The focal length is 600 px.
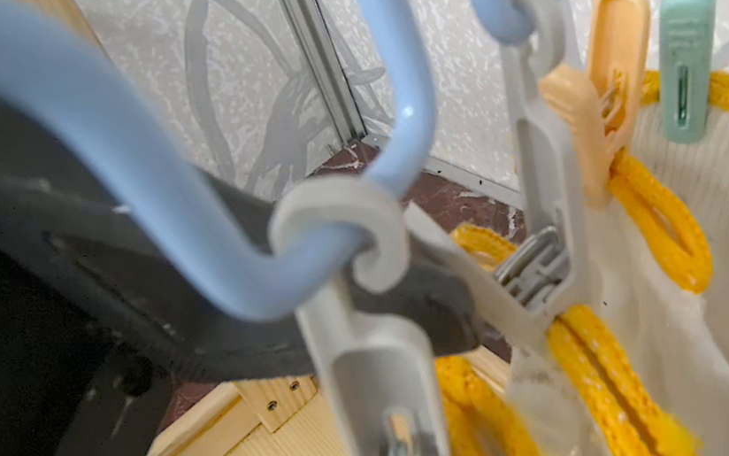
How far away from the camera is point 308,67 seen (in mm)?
805

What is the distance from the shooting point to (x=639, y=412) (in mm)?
95

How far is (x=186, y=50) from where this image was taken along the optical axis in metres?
0.727

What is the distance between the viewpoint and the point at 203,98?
0.751m

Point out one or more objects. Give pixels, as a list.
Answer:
- glove cuff (499, 441)

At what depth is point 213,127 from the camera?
76.6 centimetres
